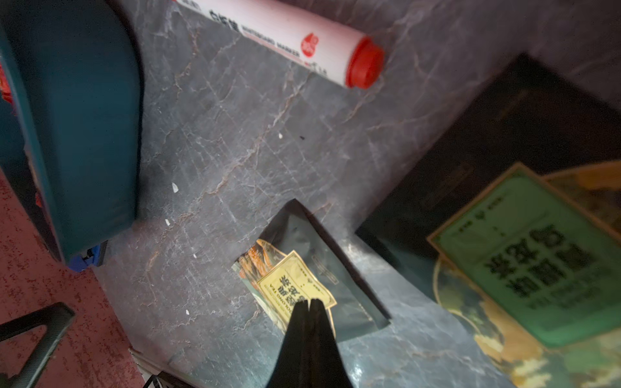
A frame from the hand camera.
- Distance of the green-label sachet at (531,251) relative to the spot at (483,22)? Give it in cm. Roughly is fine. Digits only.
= 7
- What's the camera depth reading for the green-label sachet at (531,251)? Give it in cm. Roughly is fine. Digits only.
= 7
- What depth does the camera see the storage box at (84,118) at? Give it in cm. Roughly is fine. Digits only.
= 14
